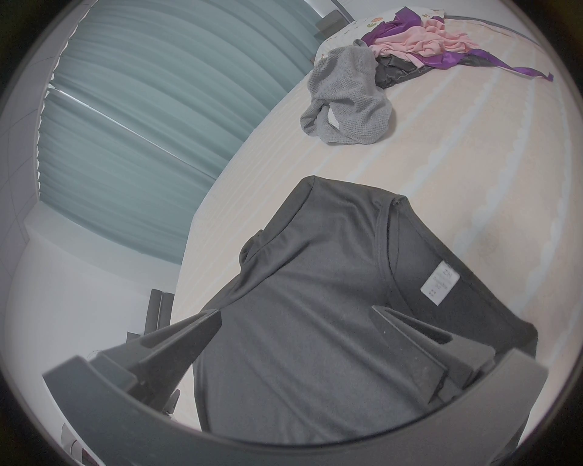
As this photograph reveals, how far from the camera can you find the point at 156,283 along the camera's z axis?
178.5 cm

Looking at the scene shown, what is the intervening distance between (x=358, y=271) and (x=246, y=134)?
1.438 metres

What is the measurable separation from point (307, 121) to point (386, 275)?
0.357 meters

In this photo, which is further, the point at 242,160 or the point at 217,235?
the point at 242,160

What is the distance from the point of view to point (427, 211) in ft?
0.406

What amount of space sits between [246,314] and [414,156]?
0.340 m

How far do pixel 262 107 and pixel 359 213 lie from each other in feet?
4.540

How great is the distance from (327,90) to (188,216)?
1902mm

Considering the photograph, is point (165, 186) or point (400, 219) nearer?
point (400, 219)

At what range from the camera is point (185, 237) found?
6.091 ft

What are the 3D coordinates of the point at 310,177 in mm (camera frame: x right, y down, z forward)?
(31, -91, 250)

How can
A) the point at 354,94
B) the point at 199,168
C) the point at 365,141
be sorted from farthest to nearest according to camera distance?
the point at 199,168
the point at 365,141
the point at 354,94

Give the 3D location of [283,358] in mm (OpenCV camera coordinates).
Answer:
(-10, 159, 166)

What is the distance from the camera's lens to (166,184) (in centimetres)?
128.4

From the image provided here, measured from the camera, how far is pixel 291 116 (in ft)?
1.706

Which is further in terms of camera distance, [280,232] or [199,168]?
[199,168]

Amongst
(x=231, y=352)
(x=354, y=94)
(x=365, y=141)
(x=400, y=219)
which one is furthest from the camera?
(x=231, y=352)

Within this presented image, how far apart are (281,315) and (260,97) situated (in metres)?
1.463

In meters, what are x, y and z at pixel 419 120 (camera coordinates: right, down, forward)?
(0.182, -0.160, 0.154)

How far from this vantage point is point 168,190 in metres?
1.337

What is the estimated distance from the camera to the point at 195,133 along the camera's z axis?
1058mm

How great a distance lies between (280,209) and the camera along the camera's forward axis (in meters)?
0.266

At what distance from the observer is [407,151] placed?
157 millimetres
